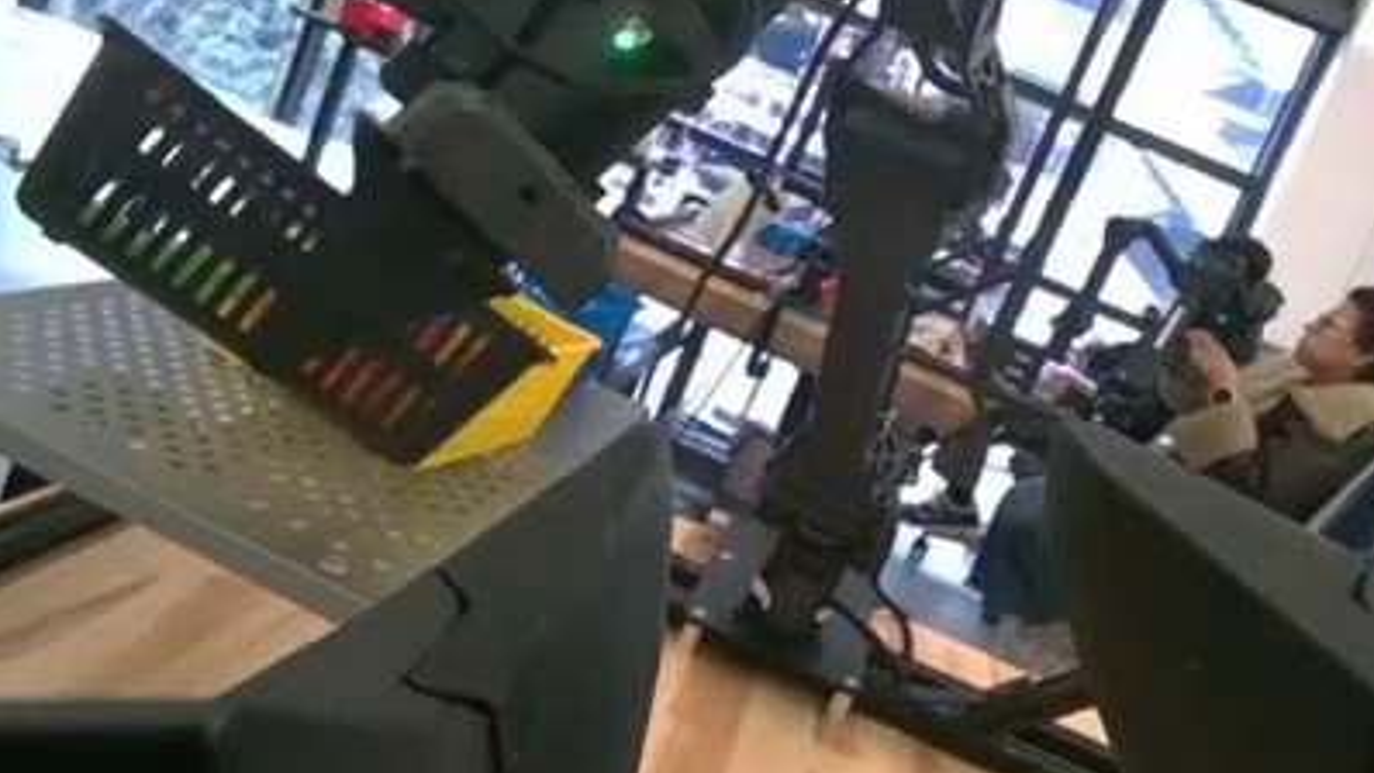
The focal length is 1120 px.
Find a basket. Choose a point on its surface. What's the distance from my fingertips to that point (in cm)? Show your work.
Where the fingertips would meet: pixel (877, 475), depth: about 11.0 cm
Basket: pixel (163, 188), depth: about 29.3 cm
Ahead = object depth - fingertip depth = 29.3 - 11.0 = 18.3 cm
Right of the fingertips: about -17.1 cm
Down from the fingertips: about -4.3 cm
Distance = sqrt(ahead^2 + right^2 + down^2) = sqrt(18.3^2 + (-17.1)^2 + (-4.3)^2) = 25.4 cm
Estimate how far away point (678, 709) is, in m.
0.656
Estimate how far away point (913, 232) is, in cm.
57.5
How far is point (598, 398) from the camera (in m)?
0.639
